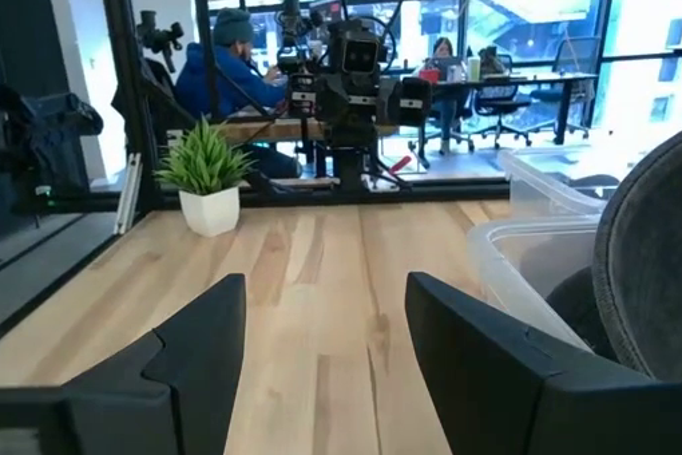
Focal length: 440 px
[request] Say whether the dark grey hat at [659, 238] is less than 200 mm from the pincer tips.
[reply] yes
